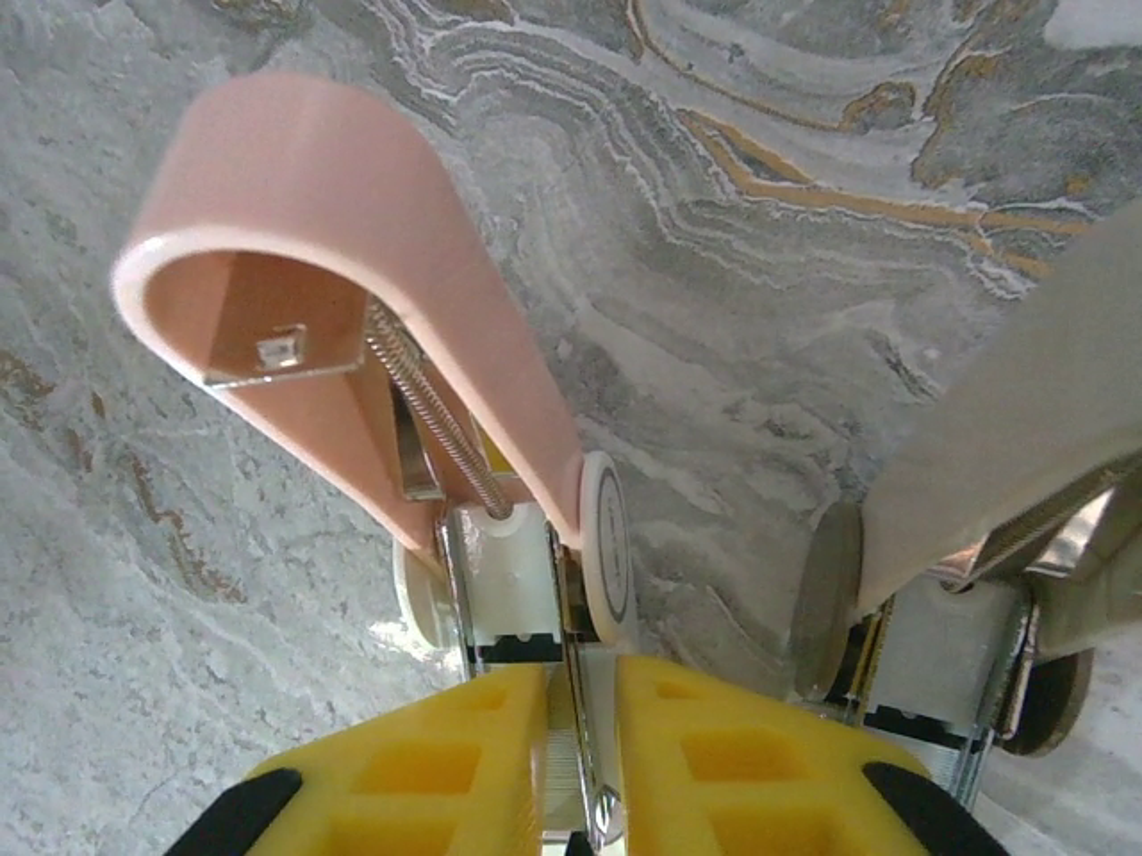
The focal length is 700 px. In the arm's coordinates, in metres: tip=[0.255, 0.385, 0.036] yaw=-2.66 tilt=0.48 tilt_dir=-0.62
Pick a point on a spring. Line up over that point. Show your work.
Spring: pixel (438, 419)
Spot straight below the gripper: (582, 691)
Gap right in the image ~ -0.010 m
Gap up in the image ~ 0.037 m
Image right, in the arm's axes = (cos(yaw), sin(yaw)) = (cos(-2.66), sin(-2.66)) = (-0.886, -0.463)
Image up, in the arm's axes = (-sin(yaw), cos(yaw)) = (0.463, -0.886)
Move = gap right * image right + gap up * image up = -0.010 * (-0.886, -0.463) + 0.037 * (0.463, -0.886) = (0.026, -0.028) m
Goal = tip + move = (0.255, 0.385) + (0.026, -0.028) = (0.281, 0.357) m
Length of the move = sqrt(0.026**2 + (-0.028)**2) = 0.038 m
Lined up before the move (within 0.02 m)? 0.038 >= 0.02, so no
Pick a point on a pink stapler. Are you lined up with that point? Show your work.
Pink stapler: pixel (509, 578)
Spot straight below the gripper: (582, 691)
Gap right in the image ~ -0.009 m
Gap up in the image ~ 0.016 m
Image right, in the arm's axes = (cos(yaw), sin(yaw)) = (cos(-2.66), sin(-2.66)) = (-0.886, -0.463)
Image up, in the arm's axes = (-sin(yaw), cos(yaw)) = (0.463, -0.886)
Move = gap right * image right + gap up * image up = -0.009 * (-0.886, -0.463) + 0.016 * (0.463, -0.886) = (0.015, -0.010) m
Goal = tip + move = (0.255, 0.385) + (0.015, -0.010) = (0.270, 0.375) m
Length of the move = sqrt(0.015**2 + (-0.010)**2) = 0.018 m
Lined up (within 0.02 m)? 0.018 < 0.02, so yes
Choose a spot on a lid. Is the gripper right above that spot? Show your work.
Lid: pixel (323, 179)
Spot straight below the gripper: (582, 691)
Gap right in the image ~ -0.004 m
Gap up in the image ~ 0.053 m
Image right, in the arm's axes = (cos(yaw), sin(yaw)) = (cos(-2.66), sin(-2.66)) = (-0.886, -0.463)
Image up, in the arm's axes = (-sin(yaw), cos(yaw)) = (0.463, -0.886)
Move = gap right * image right + gap up * image up = -0.004 * (-0.886, -0.463) + 0.053 * (0.463, -0.886) = (0.028, -0.045) m
Goal = tip + move = (0.255, 0.385) + (0.028, -0.045) = (0.283, 0.340) m
Length of the move = sqrt(0.028**2 + (-0.045)**2) = 0.053 m
Lined up (within 0.02 m)? 0.053 >= 0.02, so no
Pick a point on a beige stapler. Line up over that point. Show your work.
Beige stapler: pixel (1017, 411)
Spot straight below the gripper: (582, 691)
Gap right in the image ~ 0.040 m
Gap up in the image ~ 0.037 m
Image right, in the arm's axes = (cos(yaw), sin(yaw)) = (cos(-2.66), sin(-2.66)) = (-0.886, -0.463)
Image up, in the arm's axes = (-sin(yaw), cos(yaw)) = (0.463, -0.886)
Move = gap right * image right + gap up * image up = 0.040 * (-0.886, -0.463) + 0.037 * (0.463, -0.886) = (-0.018, -0.051) m
Goal = tip + move = (0.255, 0.385) + (-0.018, -0.051) = (0.237, 0.334) m
Length of the move = sqrt((-0.018)**2 + (-0.051)**2) = 0.054 m
Lined up before the move (within 0.02 m)? 0.054 >= 0.02, so no
